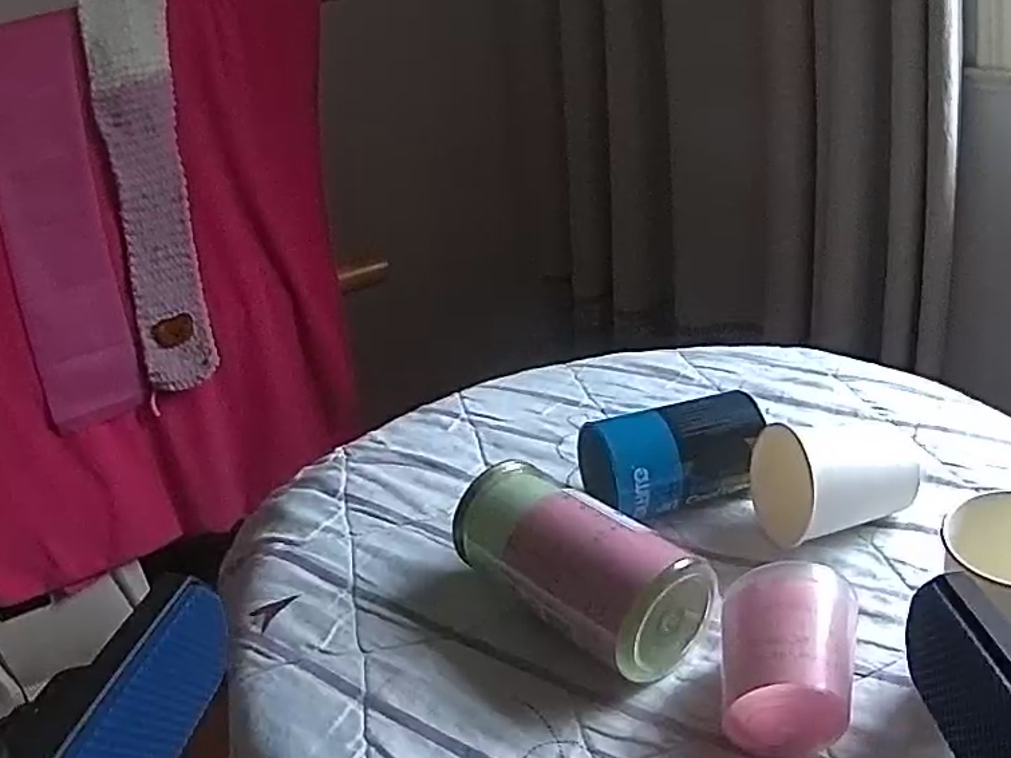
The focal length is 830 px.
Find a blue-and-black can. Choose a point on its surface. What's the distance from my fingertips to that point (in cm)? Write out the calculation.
Where the fingertips would meet: pixel (558, 560), depth: about 13.1 cm
Blue-and-black can: pixel (679, 454), depth: about 47.8 cm
Ahead = object depth - fingertip depth = 47.8 - 13.1 = 34.7 cm
Right of the fingertips: about 7.0 cm
Down from the fingertips: about 2.9 cm
Straight-line distance = sqrt(ahead^2 + right^2 + down^2) = sqrt(34.7^2 + 7.0^2 + 2.9^2) = 35.5 cm
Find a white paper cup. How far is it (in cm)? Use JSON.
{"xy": [828, 478], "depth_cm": 43.0}
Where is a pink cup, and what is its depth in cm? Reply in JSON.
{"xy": [790, 618], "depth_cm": 32.5}
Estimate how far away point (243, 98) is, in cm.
108.1
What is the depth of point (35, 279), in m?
0.949
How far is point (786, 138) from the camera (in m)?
1.093
